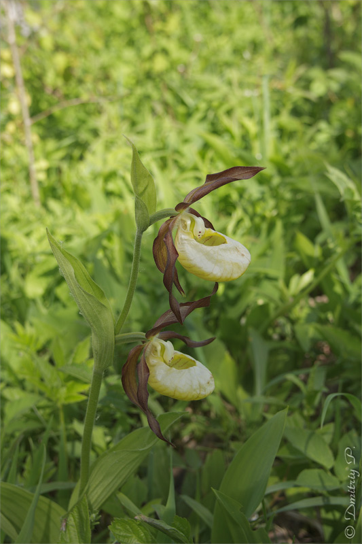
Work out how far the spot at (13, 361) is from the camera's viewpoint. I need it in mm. About 451 mm.
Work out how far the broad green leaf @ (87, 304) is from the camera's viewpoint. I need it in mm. About 282 mm.
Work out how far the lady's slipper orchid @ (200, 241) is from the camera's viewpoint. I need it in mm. About 290 mm.
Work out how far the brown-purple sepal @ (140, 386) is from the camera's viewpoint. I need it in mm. About 295 mm.
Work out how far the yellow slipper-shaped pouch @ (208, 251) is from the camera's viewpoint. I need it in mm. About 275 mm.
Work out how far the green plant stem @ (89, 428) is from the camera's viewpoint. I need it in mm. About 317 mm.
